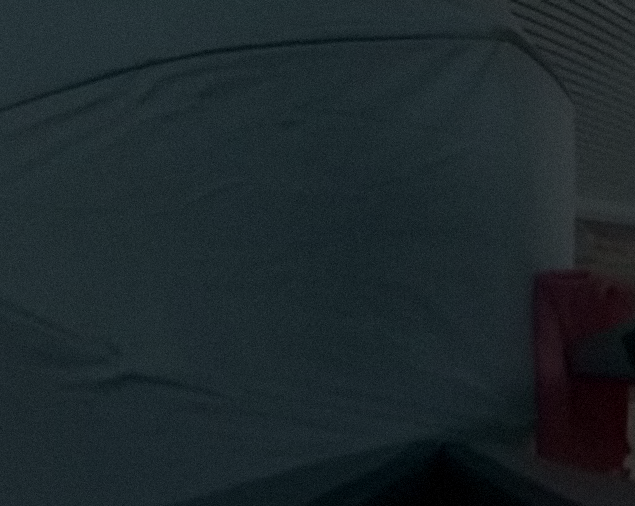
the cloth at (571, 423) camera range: 185 millimeters
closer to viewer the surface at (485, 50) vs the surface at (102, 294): the surface at (102, 294)
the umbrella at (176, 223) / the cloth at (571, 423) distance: 245 millimeters
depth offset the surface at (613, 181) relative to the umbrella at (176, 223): 770 millimeters
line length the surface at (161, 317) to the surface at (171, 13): 132 millimeters
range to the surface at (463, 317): 169 millimeters
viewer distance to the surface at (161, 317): 147 millimeters
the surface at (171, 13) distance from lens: 156 millimeters
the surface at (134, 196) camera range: 147 millimeters
